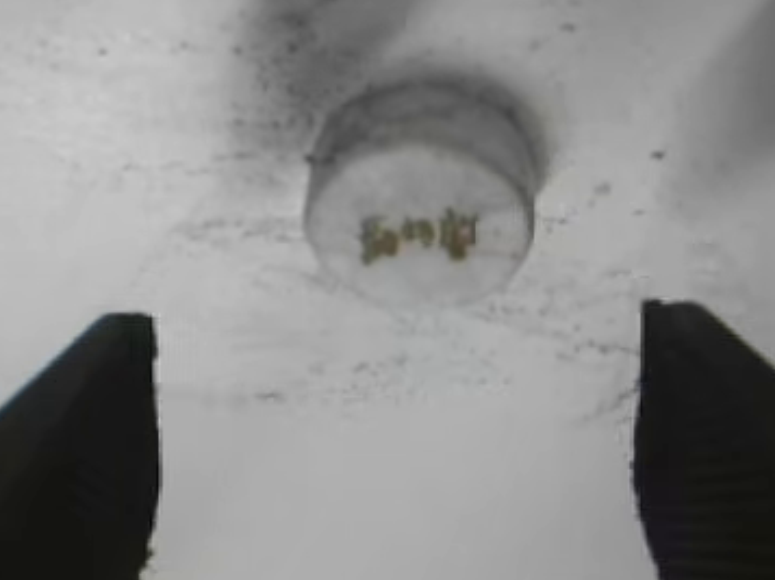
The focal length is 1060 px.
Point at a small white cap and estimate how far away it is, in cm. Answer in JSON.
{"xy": [424, 190], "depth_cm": 12.7}
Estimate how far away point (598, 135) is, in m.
0.13
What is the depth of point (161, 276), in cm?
15.7
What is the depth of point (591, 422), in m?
0.17
